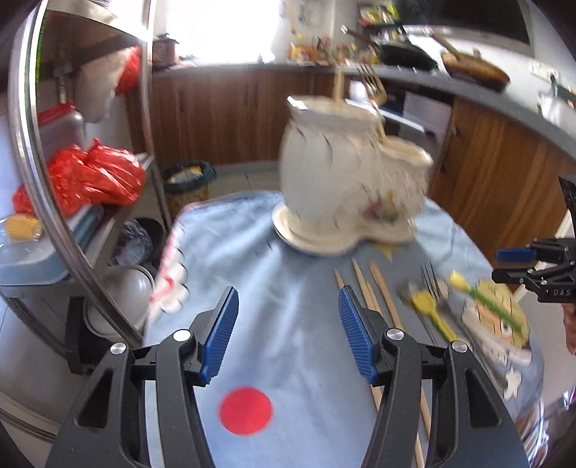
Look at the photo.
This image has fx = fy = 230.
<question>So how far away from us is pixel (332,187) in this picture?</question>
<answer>about 7.1 inches</answer>
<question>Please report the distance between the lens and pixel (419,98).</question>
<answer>about 21.9 inches</answer>
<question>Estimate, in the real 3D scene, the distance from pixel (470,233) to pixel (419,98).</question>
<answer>about 17.8 inches</answer>
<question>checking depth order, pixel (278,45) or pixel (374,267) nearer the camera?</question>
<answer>pixel (374,267)</answer>
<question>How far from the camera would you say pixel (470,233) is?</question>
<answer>about 19.1 inches</answer>
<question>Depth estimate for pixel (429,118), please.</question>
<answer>about 21.5 inches</answer>
